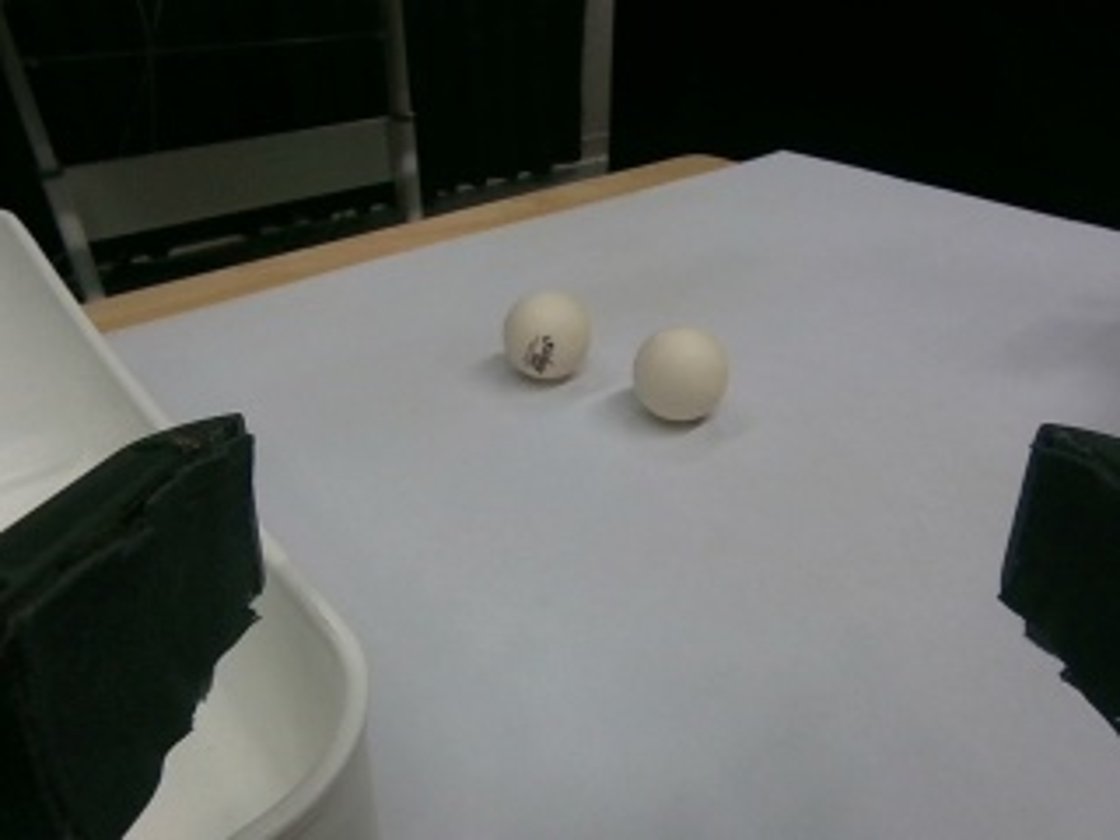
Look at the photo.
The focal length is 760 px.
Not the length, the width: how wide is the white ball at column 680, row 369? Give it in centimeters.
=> I'd say 3.7 cm.
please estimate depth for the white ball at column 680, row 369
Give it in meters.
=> Estimated at 0.306 m.
